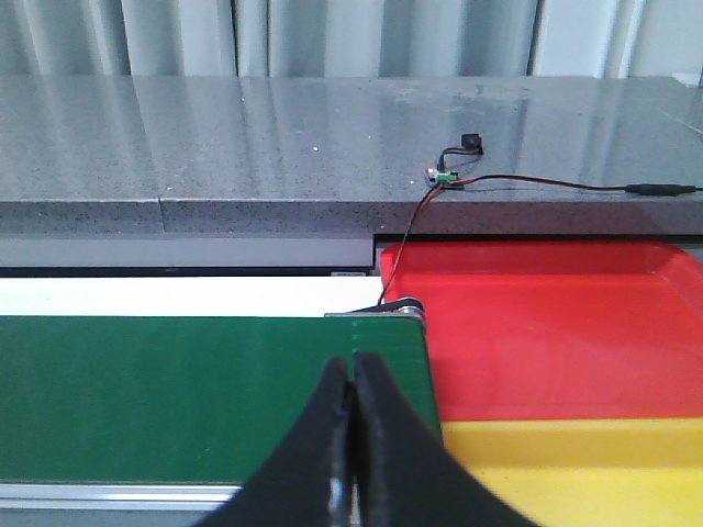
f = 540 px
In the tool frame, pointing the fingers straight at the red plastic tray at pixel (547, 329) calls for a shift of 18.3 cm to the right and 17.9 cm down.
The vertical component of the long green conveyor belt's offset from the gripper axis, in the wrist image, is 14.0 cm down.
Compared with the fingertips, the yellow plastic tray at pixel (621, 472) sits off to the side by 18.3 cm to the right.
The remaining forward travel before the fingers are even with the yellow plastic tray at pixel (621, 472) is 20.0 cm.
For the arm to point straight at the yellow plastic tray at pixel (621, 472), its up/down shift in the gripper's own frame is 20.3 cm down.
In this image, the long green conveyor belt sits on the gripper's left.
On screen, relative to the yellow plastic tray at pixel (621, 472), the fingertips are higher.
